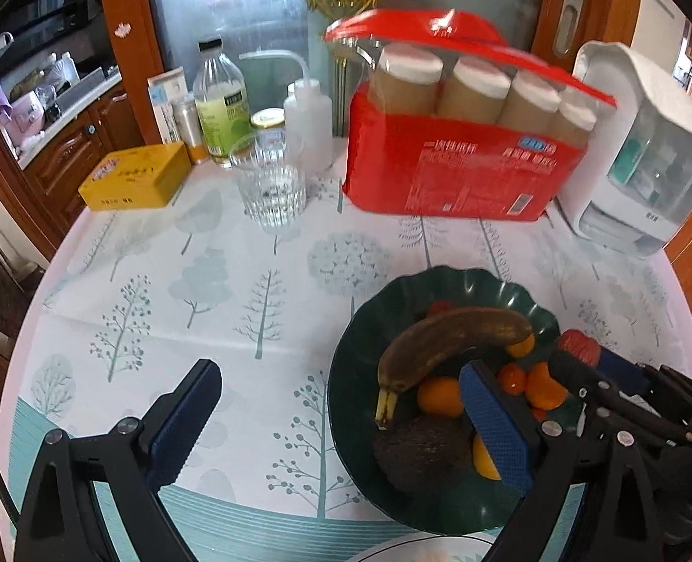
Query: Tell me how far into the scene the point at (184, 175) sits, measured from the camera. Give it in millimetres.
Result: That's 392 millimetres.
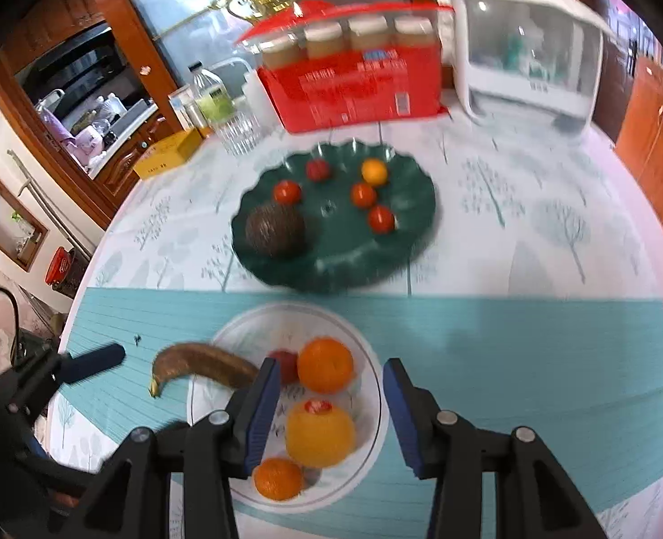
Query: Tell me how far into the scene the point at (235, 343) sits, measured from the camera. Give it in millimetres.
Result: That's 265 millimetres.
